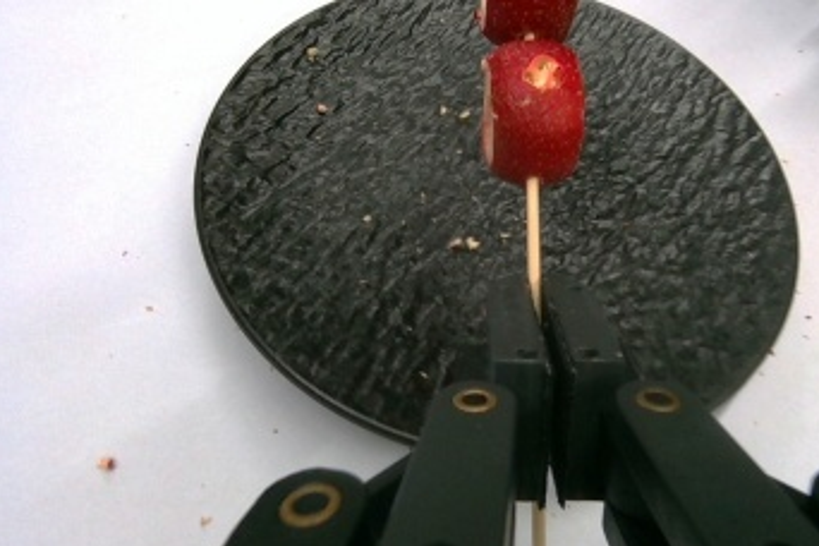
The red fruit chunk at x=532, y=104 is approximately 1.8 cm in width.
Seen from the camera, the red fruit chunk at x=532, y=104 lies at a depth of 9.3 cm.
